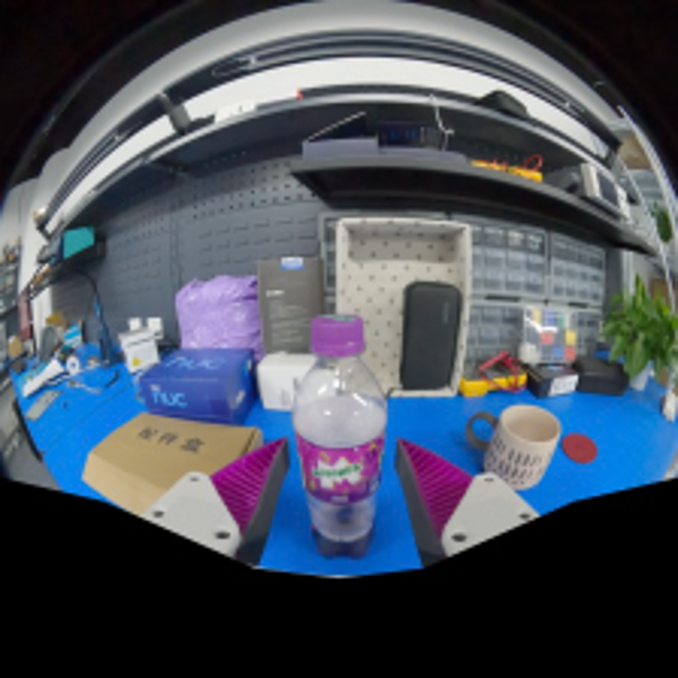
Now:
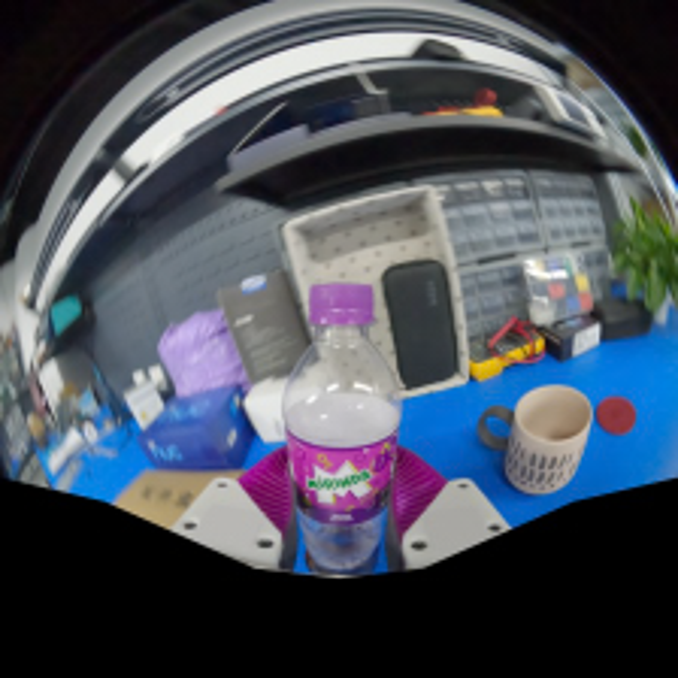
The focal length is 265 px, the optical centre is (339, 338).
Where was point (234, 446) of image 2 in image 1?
[239, 406]
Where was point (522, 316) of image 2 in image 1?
[511, 352]
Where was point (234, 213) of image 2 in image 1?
[279, 193]
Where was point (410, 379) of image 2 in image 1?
[407, 382]
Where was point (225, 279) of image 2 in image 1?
[253, 251]
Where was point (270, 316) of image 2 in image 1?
[299, 296]
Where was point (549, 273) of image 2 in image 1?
[543, 322]
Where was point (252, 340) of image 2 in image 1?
[277, 313]
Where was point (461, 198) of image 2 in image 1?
[487, 240]
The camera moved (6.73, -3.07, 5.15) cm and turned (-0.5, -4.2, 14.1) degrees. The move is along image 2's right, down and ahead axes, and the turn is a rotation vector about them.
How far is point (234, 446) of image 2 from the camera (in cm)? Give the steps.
In image 1: (239, 406)
Lens distortion: too large to triangulate
Depth by eye ≈ 39.7 cm
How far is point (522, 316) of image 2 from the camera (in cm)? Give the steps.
In image 1: (511, 352)
Lens distortion: too large to triangulate
Depth by eye ≈ 47.9 cm
